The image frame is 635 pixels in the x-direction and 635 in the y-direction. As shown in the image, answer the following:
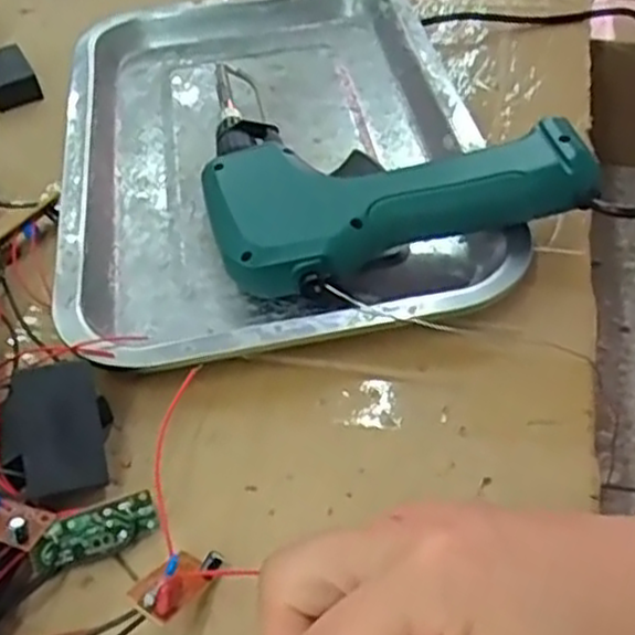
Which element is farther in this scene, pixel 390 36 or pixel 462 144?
pixel 390 36

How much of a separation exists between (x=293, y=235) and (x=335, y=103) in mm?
148

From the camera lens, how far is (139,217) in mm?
426

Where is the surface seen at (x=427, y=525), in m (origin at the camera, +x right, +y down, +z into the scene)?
(0.029, 0.054, 0.218)

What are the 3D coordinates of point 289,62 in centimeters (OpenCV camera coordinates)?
(-1.7, -16.1, 52.1)

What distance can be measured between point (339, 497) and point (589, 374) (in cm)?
11.3

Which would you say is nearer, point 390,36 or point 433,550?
point 433,550

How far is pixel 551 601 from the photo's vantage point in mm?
209

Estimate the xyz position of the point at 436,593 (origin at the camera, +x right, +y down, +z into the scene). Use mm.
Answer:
(30, 68, 208)

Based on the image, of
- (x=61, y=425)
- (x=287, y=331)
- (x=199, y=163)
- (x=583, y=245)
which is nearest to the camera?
(x=61, y=425)

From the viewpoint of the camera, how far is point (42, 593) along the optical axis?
29.2 centimetres

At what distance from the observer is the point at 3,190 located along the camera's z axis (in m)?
0.459

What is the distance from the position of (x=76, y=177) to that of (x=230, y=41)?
7.24 inches

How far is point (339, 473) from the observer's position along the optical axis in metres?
0.317

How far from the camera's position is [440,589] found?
0.683 ft

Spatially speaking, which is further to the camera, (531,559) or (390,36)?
(390,36)

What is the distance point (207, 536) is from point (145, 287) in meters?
0.135

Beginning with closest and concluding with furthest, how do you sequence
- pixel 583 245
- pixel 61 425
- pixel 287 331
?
pixel 61 425, pixel 287 331, pixel 583 245

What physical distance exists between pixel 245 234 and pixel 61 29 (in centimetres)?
30.4

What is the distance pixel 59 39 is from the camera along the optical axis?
1.860ft

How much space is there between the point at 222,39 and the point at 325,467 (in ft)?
1.126

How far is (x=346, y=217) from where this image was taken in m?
0.359

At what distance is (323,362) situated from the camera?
0.352 m
